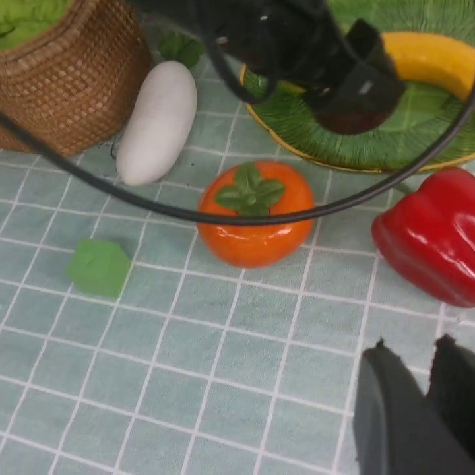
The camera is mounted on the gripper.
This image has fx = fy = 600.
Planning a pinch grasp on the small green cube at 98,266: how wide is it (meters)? 0.050 m
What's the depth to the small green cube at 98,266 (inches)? 18.7 in
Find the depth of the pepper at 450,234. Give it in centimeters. 37.6 cm
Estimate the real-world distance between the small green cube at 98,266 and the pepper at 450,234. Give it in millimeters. 255 mm
